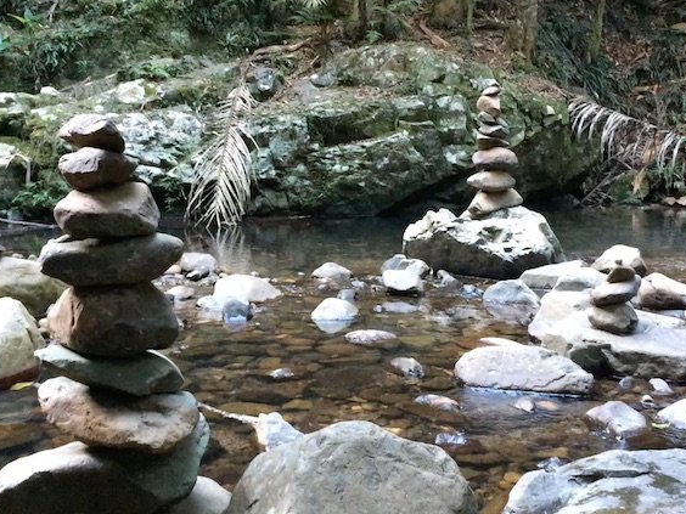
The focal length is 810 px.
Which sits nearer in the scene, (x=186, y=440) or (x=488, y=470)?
(x=186, y=440)

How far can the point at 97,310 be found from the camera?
2418 millimetres

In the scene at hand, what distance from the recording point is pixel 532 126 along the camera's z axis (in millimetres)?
11978

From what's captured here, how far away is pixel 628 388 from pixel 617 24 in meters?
14.9

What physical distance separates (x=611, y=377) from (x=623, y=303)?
44cm

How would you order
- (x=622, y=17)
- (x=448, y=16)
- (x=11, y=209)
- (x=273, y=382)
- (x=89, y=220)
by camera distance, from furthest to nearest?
(x=622, y=17) → (x=448, y=16) → (x=11, y=209) → (x=273, y=382) → (x=89, y=220)

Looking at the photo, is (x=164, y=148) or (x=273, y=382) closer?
(x=273, y=382)

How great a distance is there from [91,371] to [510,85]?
1089 cm

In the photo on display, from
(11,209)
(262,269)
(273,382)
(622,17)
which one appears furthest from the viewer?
(622,17)

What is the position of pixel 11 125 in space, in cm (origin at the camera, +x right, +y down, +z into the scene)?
(-459, -182, 1106)

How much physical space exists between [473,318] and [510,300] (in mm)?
533

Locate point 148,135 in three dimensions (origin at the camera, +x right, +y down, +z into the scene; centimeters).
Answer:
(-260, -163, 1075)

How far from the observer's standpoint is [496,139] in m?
7.21

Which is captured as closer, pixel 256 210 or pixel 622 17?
pixel 256 210

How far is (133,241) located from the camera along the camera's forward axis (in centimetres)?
246

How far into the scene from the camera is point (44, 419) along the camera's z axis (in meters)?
3.51

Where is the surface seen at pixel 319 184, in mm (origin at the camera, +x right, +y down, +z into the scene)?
(-324, -994, 10992)

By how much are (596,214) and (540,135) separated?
1.42 metres

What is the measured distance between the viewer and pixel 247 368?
14.3 feet

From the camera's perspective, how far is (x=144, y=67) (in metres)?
12.1

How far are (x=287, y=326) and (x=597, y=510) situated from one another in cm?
290

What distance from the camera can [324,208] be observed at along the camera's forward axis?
11156 millimetres

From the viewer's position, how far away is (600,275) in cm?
580
